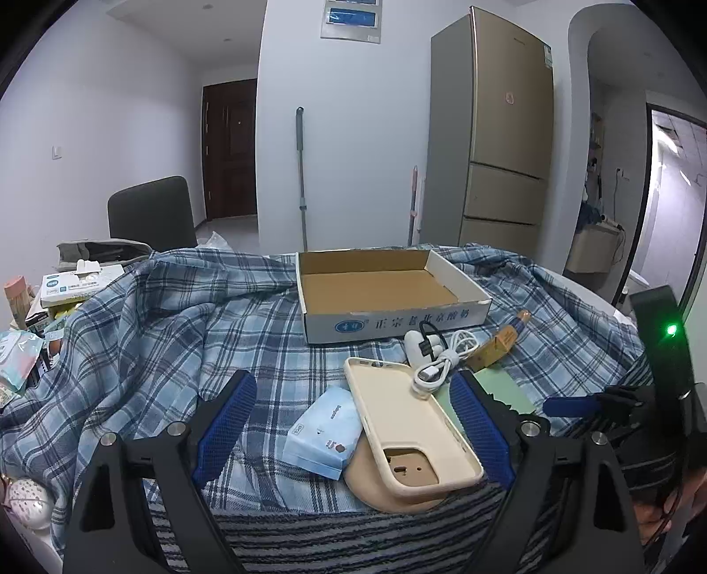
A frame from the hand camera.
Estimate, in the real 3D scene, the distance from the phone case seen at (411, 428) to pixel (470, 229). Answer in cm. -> Approximately 113.5 cm.
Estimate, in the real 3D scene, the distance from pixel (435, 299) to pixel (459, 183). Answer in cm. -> Approximately 94.2 cm.
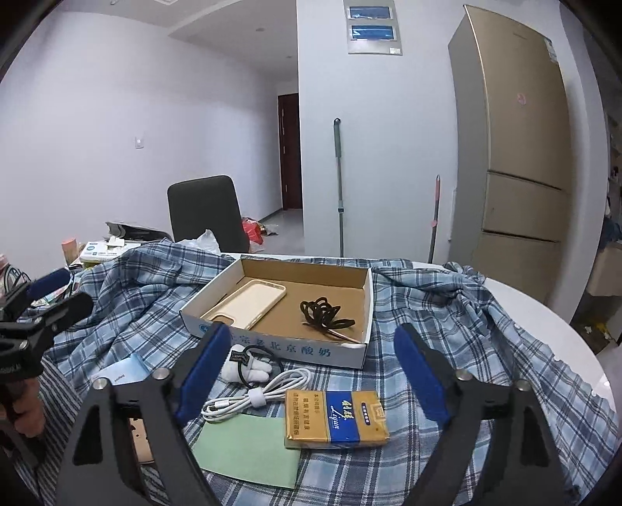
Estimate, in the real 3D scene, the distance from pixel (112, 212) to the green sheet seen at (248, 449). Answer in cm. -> Approximately 184.5 cm.
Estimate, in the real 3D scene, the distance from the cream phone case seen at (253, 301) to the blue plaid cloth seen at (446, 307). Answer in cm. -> Approximately 31.2 cm.
